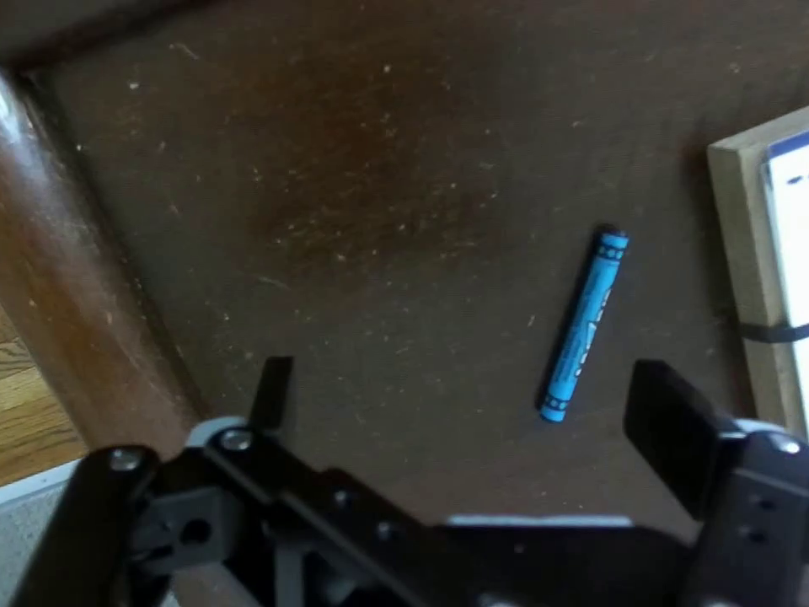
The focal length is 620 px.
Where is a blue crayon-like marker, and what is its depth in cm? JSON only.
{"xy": [613, 239], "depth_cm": 21.3}
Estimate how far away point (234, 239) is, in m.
0.215
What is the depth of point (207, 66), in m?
0.196
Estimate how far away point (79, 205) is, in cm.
20.4
